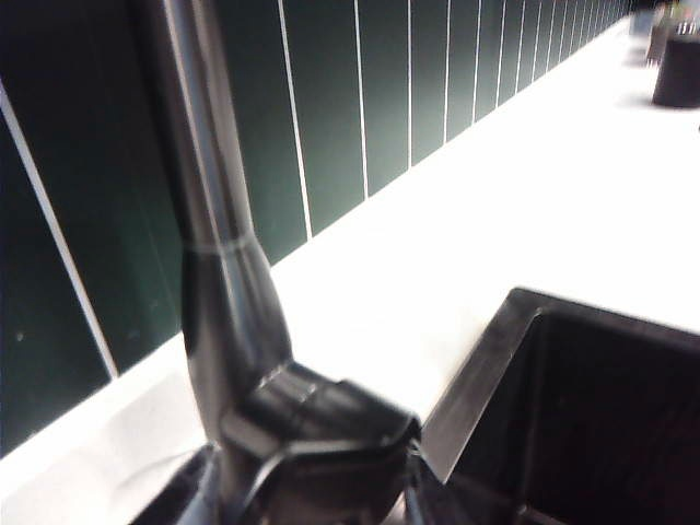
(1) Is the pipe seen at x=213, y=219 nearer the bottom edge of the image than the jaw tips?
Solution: No.
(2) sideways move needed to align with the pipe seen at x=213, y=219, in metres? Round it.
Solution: 0.04 metres left.
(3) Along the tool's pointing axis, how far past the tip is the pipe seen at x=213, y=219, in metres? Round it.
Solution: About 0.08 metres.
